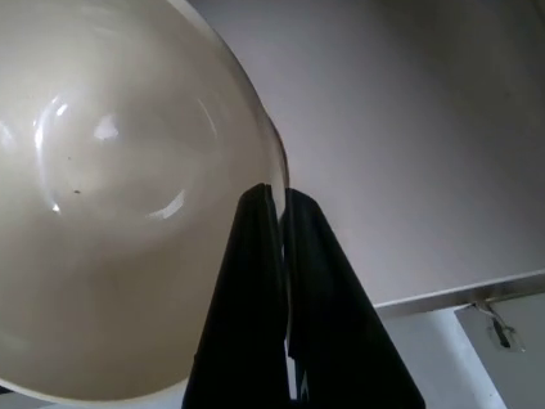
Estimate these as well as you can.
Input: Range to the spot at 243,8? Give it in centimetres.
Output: 22.0 centimetres
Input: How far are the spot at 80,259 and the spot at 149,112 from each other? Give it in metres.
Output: 0.075 metres
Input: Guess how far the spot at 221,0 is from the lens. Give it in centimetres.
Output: 22.4 centimetres
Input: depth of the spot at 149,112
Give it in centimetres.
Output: 18.4 centimetres
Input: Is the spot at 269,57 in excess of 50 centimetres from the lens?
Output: No
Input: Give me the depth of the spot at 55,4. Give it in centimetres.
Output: 15.4 centimetres
